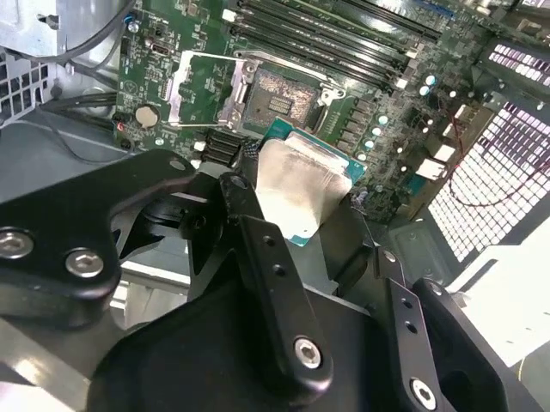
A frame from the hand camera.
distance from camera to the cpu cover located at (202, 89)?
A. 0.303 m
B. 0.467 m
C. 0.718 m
A
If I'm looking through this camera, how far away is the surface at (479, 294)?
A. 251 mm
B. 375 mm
A
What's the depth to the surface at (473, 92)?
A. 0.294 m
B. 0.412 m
A
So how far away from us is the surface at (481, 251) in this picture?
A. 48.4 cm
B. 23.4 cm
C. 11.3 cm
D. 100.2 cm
B
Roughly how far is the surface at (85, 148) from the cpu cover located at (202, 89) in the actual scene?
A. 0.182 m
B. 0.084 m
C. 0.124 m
C
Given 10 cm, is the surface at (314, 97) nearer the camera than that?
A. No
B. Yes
A
